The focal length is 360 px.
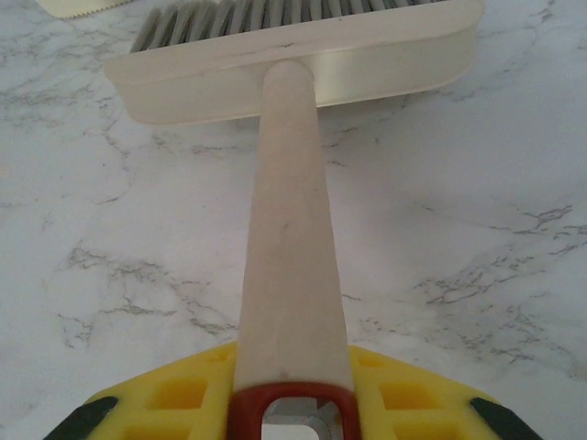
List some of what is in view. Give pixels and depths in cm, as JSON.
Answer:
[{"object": "brush", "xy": [289, 228], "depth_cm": 8.9}]

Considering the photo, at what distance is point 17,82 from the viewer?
12.24 inches

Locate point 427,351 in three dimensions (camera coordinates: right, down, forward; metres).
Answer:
(0.053, 0.051, 0.143)

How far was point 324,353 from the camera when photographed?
0.234ft

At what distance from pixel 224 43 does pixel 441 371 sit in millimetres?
157

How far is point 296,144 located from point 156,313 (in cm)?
12.4

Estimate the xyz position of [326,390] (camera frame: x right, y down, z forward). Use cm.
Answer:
(0.6, 3.1, 6.6)

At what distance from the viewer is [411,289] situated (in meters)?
0.154

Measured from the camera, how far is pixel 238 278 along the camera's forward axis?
178mm

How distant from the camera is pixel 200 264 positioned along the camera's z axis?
0.187 m

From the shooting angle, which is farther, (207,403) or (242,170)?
(242,170)

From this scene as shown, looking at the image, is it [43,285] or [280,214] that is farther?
[43,285]

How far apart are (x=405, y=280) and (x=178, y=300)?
0.111 meters

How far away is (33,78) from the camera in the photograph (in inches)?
12.12

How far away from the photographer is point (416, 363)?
142 mm

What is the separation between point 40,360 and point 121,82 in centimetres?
15.2

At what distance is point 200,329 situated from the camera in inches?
6.81
